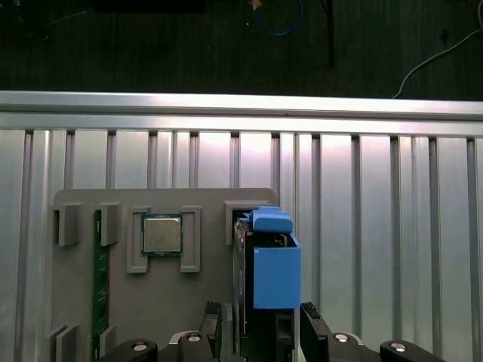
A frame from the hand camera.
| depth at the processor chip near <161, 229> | 26.2 centimeters |
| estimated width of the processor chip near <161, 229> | 3.4 centimeters |
